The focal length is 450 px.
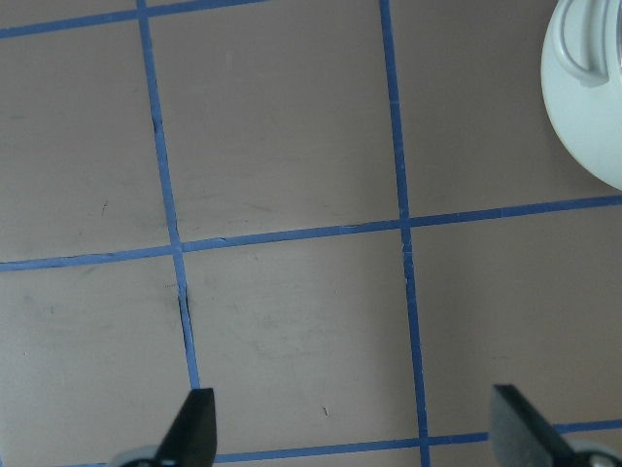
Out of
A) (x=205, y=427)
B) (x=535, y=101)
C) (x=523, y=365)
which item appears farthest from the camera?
(x=523, y=365)

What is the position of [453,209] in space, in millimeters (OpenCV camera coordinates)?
(140, -23, 456)

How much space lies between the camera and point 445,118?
44.7 centimetres

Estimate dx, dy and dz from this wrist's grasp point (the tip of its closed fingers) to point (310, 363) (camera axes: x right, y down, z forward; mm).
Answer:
(-17, 81, 320)

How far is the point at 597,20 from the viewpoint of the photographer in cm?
31.9

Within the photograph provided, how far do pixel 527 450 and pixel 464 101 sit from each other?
38.6 cm

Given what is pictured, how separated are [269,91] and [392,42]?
13.0cm

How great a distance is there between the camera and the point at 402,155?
0.45m

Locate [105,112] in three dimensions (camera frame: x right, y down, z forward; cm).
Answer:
(-21.5, -12.3, 46.0)

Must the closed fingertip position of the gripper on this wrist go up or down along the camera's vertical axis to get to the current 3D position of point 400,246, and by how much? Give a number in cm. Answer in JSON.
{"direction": "up", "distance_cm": 4.4}

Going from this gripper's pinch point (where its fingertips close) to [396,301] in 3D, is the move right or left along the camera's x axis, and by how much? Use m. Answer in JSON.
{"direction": "right", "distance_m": 0.072}

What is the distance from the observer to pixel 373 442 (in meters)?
0.49

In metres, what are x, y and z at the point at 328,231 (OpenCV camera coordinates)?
(0.013, -0.002, 0.463)

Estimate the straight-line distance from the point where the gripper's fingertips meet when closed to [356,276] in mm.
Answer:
310

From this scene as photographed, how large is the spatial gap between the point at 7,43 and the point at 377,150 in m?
0.39

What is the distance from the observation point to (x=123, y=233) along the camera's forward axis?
0.47m

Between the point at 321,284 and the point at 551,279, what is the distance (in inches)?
9.29

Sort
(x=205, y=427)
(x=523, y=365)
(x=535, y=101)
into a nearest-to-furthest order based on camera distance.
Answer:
(x=205, y=427)
(x=535, y=101)
(x=523, y=365)

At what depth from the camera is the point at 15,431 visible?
50.4 centimetres

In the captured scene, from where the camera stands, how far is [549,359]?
469mm

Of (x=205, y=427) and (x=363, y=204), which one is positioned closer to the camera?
(x=205, y=427)

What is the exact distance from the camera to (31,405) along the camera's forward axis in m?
0.50

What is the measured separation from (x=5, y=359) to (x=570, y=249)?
24.22 inches

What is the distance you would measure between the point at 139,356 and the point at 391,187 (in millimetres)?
325

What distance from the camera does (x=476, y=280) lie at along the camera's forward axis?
463 millimetres

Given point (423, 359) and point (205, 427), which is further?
point (423, 359)

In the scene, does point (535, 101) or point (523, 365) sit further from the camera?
point (523, 365)
